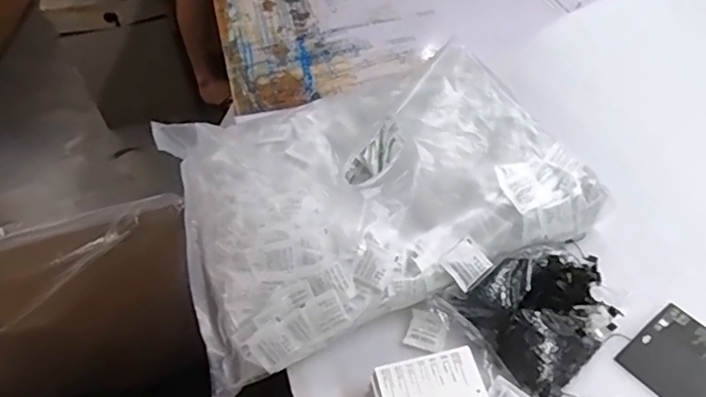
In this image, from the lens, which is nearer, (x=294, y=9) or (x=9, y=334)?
(x=9, y=334)

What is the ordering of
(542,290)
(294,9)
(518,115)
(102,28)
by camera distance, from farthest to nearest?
(102,28)
(294,9)
(518,115)
(542,290)

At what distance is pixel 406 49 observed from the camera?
3.128 feet

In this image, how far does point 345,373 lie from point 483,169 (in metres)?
0.27

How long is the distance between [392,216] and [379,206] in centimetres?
1.7

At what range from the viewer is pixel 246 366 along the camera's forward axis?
546 mm

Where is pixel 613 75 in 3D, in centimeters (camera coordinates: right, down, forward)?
(38.9, -18.4, 83.5)

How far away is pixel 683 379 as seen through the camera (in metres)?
0.52

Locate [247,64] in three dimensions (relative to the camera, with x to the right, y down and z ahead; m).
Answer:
(-0.181, -0.230, 0.966)

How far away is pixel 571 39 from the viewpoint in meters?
0.86

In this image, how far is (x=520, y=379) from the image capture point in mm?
518

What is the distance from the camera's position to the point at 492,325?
1.766 ft

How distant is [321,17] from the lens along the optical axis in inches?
42.65

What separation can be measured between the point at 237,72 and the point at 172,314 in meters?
0.47

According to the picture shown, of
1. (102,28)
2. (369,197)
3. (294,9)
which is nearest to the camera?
(369,197)

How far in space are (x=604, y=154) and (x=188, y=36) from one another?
4.931 ft

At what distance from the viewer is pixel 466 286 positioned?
55.8 centimetres

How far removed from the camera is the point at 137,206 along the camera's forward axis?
3.147 ft

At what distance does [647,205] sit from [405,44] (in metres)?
0.46

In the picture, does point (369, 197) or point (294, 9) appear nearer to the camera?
point (369, 197)

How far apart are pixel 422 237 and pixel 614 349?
0.22m

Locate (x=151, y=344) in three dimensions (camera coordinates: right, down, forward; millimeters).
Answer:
(-392, 284, 1081)

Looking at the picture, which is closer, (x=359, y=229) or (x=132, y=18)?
(x=359, y=229)
